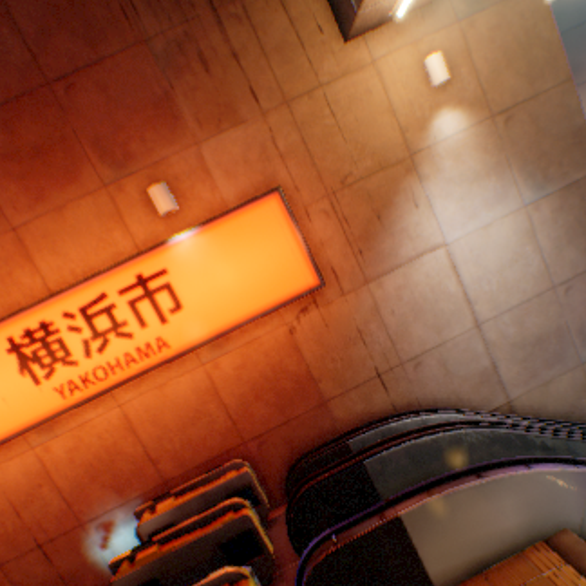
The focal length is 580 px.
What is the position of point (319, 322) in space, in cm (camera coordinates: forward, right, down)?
(971, 46, 55)

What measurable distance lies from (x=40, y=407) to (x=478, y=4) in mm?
9277

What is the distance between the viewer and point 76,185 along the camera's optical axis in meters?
9.43

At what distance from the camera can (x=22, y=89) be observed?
30.8ft

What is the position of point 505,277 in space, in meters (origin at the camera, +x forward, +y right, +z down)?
(9.94, 3.69, -0.22)

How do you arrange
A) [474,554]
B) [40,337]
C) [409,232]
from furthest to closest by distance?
[409,232]
[40,337]
[474,554]

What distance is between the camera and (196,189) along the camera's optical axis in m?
9.56

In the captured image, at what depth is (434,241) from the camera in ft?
32.3

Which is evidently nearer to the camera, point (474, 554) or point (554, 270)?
point (474, 554)

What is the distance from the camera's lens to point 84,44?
9.44 metres

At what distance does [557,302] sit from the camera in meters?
10.0

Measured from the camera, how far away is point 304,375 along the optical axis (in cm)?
970

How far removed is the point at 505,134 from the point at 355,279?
11.2ft

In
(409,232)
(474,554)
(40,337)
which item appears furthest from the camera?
(409,232)

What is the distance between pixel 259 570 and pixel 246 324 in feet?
12.6

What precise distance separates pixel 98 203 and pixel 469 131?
5.95 m

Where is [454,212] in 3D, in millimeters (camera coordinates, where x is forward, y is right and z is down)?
(9866, 2728, -1271)

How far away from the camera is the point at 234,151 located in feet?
31.5

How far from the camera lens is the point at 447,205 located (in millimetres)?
9852

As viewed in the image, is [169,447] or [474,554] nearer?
[474,554]

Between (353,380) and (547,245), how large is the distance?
409cm

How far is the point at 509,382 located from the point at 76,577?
8230mm

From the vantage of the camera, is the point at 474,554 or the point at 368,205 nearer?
the point at 474,554
